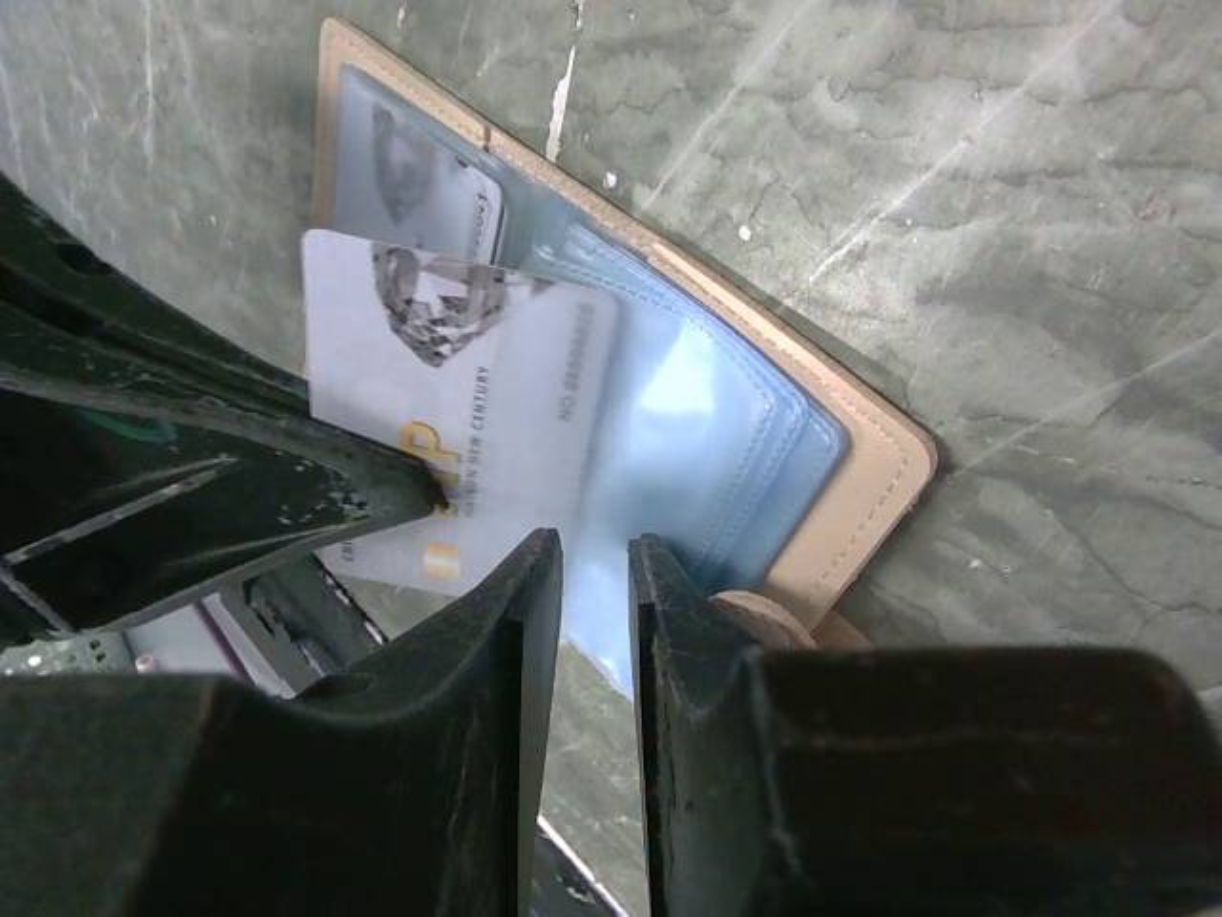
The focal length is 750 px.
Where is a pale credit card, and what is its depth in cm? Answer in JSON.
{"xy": [464, 363], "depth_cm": 13.7}
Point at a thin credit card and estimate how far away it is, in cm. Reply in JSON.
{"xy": [405, 191], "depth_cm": 16.4}
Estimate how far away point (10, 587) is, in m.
0.143
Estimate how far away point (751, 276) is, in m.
0.119
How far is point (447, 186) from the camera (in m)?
0.154
